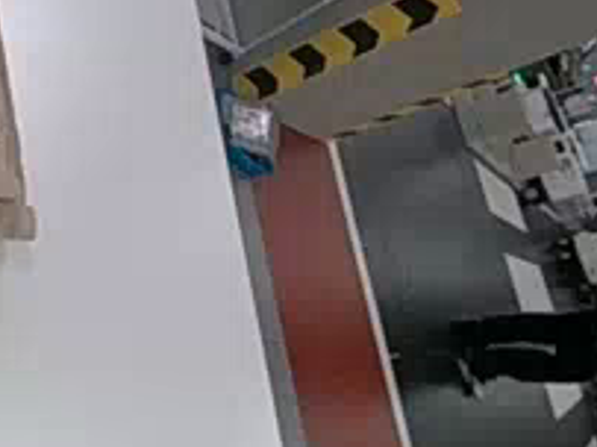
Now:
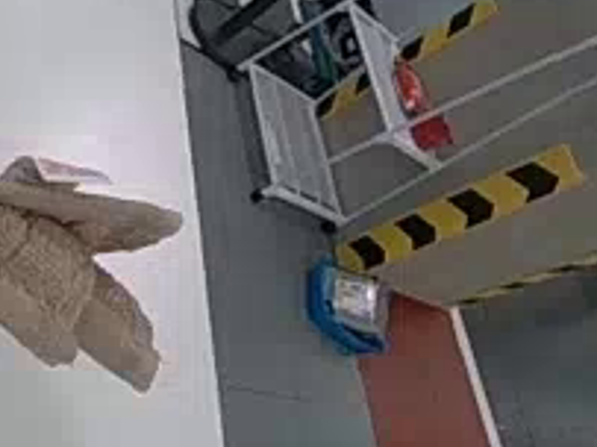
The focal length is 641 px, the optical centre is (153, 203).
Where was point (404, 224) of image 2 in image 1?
[297, 54]
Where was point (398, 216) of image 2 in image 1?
[292, 45]
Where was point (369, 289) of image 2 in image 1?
[263, 116]
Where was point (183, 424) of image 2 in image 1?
[188, 97]
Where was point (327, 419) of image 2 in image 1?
hidden
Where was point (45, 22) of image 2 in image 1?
out of view
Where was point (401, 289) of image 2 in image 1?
[288, 122]
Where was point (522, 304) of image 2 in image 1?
[384, 142]
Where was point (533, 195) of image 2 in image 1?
[414, 25]
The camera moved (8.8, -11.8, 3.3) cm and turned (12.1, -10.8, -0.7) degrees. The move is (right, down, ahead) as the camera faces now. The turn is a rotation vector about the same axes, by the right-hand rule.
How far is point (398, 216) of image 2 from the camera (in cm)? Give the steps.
In image 1: (292, 45)
Lens distortion: small
Corrected for the turn = (292, 45) rotated by (-12.1, 10.8, 0.7) degrees = (421, 181)
Shift in y = 181 − 216 = -35 px
Pixels from centre = 181 − 203 = -22 px
Depth = (focal length × move down − pixels from centre × move ahead) / shift = (641 × (-11.8) − (-22) × 3.3) / (-35) = (-7563.8 − (-72.6)) / (-35) = -7491.2 / (-35) = 214.0 cm
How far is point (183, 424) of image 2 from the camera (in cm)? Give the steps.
In image 1: (188, 97)
Lens distortion: small
Corrected for the turn = (188, 97) rotated by (-12.1, 10.8, 0.7) degrees = (312, 234)
Shift in y = 234 − 424 = -190 px
Pixels from centre = 234 − 203 = 31 px
Depth = (focal length × move down − pixels from centre × move ahead) / shift = (641 × (-11.8) − 31 × 3.3) / (-190) = (-7563.8 − 102.3) / (-190) = -7666.1 / (-190) = 40.3 cm
